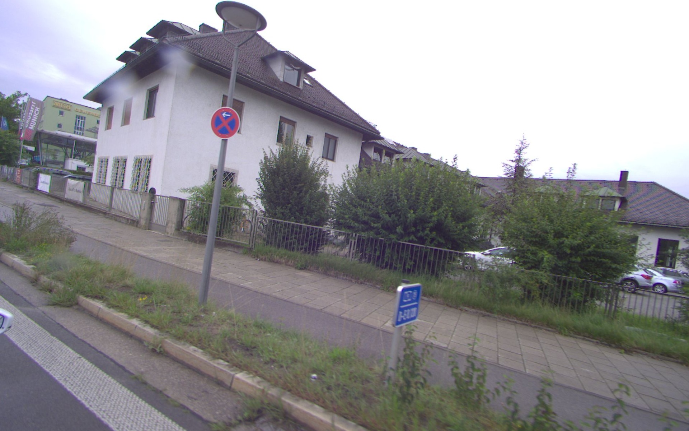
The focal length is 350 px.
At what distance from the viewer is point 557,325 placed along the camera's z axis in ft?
23.8

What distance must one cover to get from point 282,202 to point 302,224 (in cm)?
108

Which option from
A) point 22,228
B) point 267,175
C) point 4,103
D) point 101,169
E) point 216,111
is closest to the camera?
point 216,111

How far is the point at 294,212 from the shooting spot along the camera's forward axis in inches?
401

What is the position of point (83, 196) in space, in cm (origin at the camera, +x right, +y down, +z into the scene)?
(-1184, -124, 1599)

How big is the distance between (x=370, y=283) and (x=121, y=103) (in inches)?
752

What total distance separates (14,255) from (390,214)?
7617mm

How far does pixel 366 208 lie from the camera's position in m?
9.50

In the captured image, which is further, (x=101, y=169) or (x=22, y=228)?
(x=101, y=169)

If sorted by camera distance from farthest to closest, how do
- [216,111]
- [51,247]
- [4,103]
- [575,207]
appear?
[4,103] → [575,207] → [51,247] → [216,111]

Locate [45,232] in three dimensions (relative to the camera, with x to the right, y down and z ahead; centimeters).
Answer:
(-615, 15, 724)

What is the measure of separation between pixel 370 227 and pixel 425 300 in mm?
2382

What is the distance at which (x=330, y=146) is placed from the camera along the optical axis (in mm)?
20561

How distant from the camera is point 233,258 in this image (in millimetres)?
9191

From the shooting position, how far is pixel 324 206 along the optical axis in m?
11.0

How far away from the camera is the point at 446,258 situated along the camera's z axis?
9.86m

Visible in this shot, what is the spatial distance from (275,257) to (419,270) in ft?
12.5

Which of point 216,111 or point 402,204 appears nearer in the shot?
point 216,111

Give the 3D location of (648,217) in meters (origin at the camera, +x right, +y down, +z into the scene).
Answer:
(25.34, -0.65, 29.63)

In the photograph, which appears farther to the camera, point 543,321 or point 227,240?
point 227,240

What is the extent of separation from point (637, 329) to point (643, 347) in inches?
30.8

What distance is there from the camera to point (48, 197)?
1897cm

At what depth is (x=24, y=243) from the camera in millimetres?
6621
